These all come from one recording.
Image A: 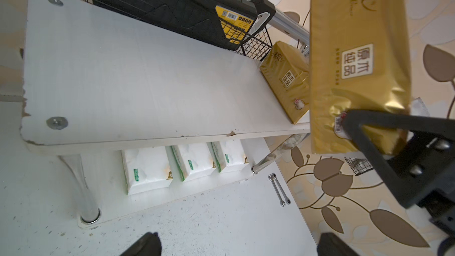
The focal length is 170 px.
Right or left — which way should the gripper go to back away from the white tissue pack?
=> right
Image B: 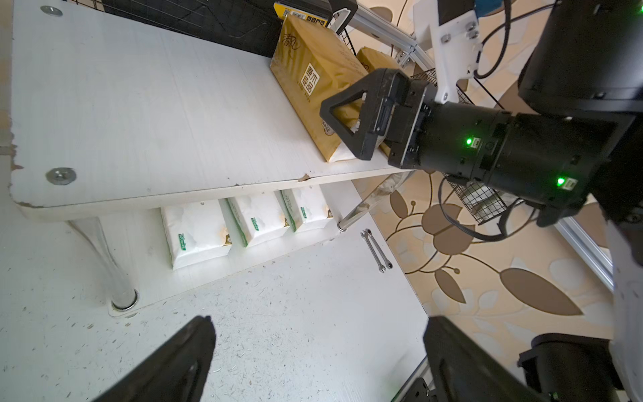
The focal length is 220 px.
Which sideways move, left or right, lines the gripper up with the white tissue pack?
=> left
